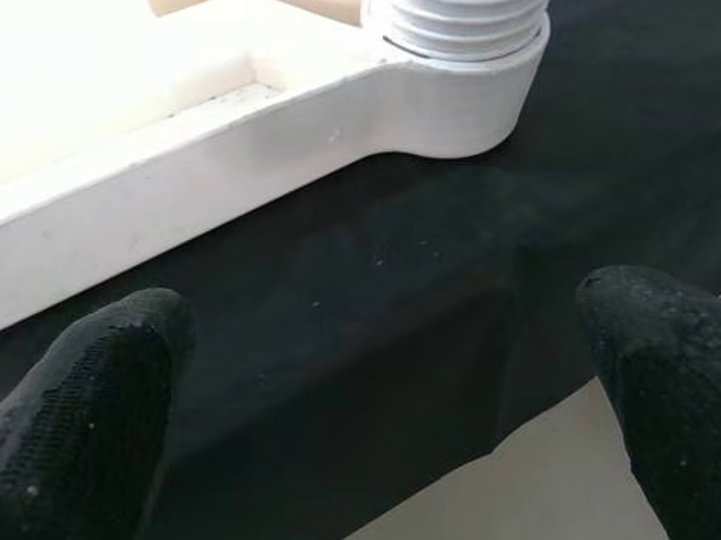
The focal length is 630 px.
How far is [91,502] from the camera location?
0.066 meters

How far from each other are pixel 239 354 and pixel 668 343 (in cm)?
14.3

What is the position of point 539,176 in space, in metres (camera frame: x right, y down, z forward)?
(0.067, -0.035, 0.243)

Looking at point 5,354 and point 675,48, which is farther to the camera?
point 675,48

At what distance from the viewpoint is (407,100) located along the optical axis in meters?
0.226

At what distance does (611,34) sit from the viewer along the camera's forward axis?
0.294m

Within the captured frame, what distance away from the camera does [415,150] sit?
24.3 centimetres

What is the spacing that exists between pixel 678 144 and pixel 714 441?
0.708ft

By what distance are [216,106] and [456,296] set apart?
4.86 inches

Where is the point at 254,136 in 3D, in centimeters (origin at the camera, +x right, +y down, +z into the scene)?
(-3.5, -4.4, 20.6)

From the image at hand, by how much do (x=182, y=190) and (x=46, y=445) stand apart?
15.0 centimetres

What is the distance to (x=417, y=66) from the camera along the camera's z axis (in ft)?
0.701

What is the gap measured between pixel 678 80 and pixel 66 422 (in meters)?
0.287

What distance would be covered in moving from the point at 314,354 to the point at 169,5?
0.672 feet

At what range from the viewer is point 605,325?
91mm

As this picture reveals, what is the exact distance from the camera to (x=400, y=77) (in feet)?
0.717

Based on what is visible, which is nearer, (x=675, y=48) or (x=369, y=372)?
(x=369, y=372)

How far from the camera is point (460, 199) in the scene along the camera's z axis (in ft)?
0.773

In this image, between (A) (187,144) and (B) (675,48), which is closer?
(A) (187,144)

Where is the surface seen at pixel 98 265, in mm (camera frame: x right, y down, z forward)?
(-85, -1, 203)

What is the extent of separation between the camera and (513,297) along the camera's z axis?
229 mm
